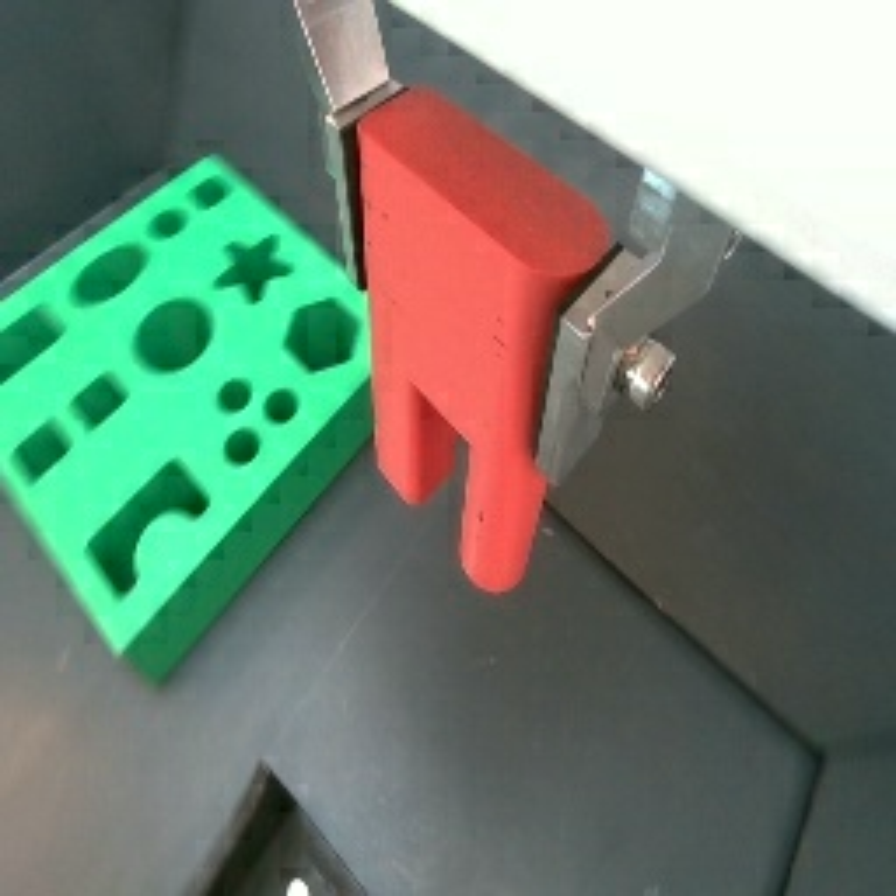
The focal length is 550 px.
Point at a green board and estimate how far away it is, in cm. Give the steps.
Position in the image: (183, 383)
Opposite edges: (31, 283), (295, 518)
Span in pixels = sqrt((295 - 31)^2 + (518 - 283)^2) = 353 px
Actual span ≈ 23.4 cm
Depth = focal length * actual span / span in pixels = 550 * 23.4 / 353 = 36.5 cm
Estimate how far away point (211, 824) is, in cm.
29.2
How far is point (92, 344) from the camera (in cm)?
36.6
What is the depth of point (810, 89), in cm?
6.1
